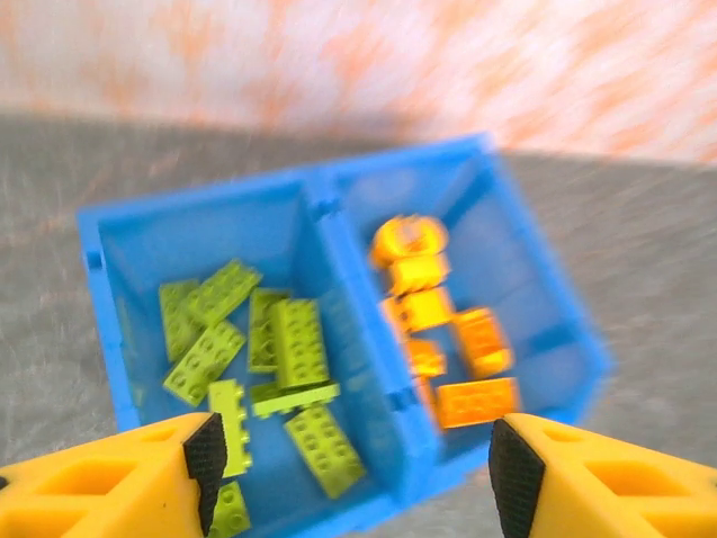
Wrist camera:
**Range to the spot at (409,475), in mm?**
approximately 262 mm

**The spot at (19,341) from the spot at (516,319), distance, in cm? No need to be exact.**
approximately 39 cm

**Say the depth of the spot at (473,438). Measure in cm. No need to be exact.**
approximately 34 cm

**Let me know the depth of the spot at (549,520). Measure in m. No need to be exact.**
approximately 0.07 m

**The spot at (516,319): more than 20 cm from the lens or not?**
yes

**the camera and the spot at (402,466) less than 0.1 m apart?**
no

